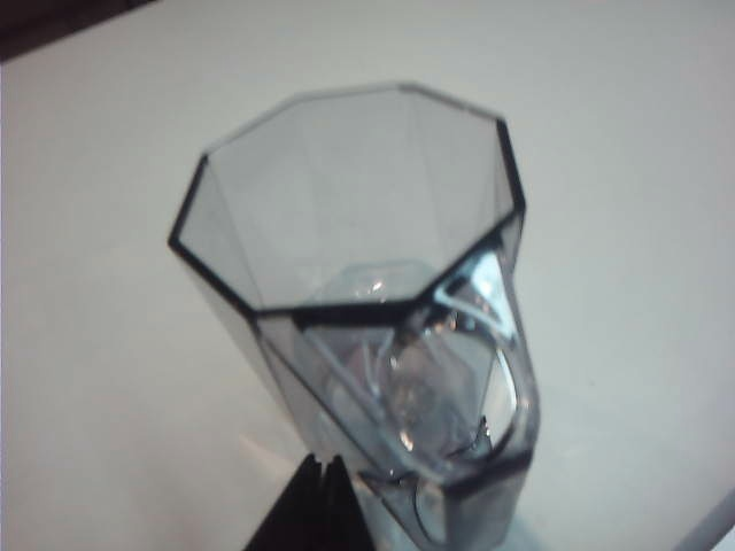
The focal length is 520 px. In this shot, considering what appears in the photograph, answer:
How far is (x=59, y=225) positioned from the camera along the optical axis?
0.303 metres

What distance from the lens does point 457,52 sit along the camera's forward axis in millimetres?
371

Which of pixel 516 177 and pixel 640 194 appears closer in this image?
pixel 640 194

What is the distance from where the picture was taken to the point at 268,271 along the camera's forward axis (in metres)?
0.251

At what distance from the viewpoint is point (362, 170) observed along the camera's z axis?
0.965ft

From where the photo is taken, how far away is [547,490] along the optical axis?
0.166 metres

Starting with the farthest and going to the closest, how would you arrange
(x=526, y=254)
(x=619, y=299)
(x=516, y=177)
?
1. (x=516, y=177)
2. (x=526, y=254)
3. (x=619, y=299)

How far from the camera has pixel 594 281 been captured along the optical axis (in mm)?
218

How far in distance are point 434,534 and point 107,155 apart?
1.032 feet

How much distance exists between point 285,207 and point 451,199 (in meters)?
0.089

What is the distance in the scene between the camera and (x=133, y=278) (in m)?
0.263

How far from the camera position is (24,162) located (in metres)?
0.359

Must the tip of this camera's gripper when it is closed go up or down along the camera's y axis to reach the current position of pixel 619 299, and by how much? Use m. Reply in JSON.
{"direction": "up", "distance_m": 0.027}

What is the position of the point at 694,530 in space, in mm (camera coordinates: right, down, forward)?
(93, 75, 152)

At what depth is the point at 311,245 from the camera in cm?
25.9

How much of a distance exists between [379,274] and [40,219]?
0.214 m

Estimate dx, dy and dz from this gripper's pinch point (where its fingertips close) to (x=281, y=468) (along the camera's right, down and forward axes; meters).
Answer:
(-0.023, 0.031, 0.088)

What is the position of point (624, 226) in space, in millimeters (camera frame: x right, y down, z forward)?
(112, -21, 236)

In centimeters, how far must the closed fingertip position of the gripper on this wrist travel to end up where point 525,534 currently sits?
9.3

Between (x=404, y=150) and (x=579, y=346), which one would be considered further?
(x=404, y=150)

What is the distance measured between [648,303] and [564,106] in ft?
0.485

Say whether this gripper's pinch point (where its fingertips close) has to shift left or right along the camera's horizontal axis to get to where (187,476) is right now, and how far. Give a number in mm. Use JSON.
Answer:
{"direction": "left", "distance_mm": 58}

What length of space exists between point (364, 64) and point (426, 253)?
19.9cm

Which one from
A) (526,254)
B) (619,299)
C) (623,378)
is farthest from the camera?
(526,254)

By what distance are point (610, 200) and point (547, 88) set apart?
107mm

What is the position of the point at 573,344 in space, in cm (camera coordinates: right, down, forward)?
(7.6, 2.7, 19.9)

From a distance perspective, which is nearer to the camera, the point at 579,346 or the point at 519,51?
the point at 579,346
